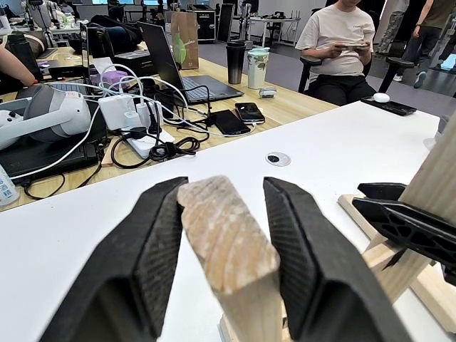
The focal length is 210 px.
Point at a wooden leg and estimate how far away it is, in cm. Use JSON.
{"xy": [238, 258], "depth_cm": 6.9}
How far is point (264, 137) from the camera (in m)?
0.591
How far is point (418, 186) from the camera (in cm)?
15.5
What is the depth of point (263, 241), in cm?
7.3
